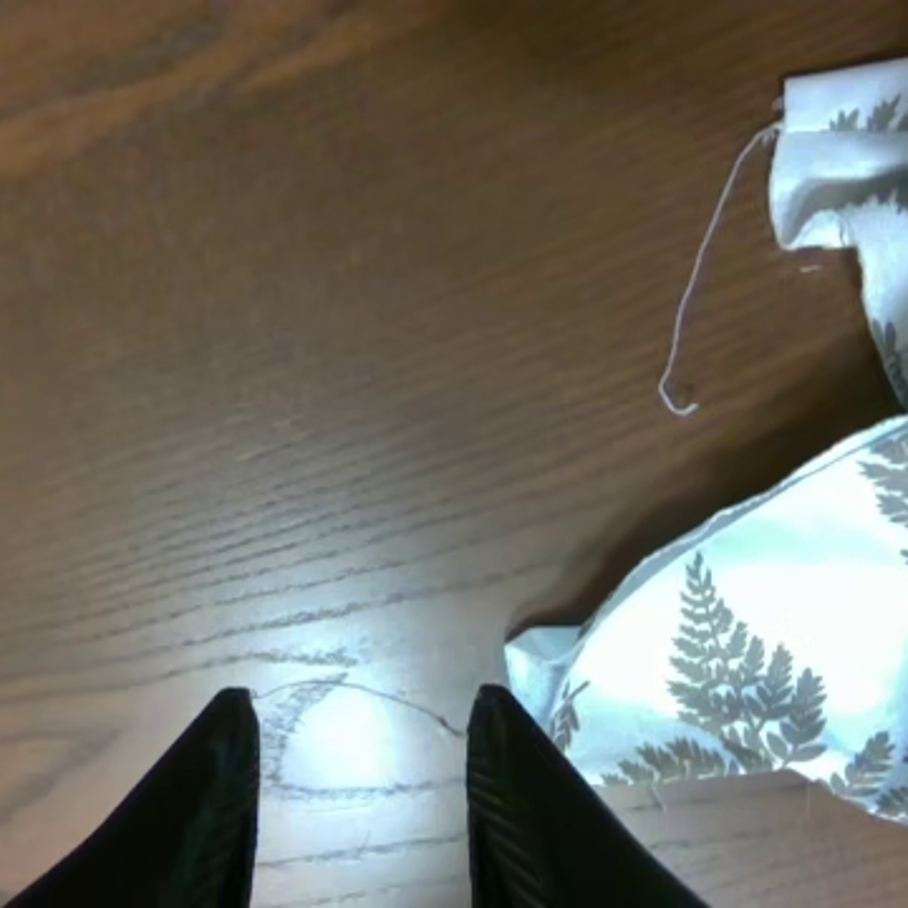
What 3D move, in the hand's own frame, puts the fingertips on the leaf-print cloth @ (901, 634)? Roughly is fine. Right by 0.15 m, down by 0.07 m, forward by 0.11 m
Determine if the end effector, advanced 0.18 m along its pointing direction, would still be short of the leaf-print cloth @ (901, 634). No
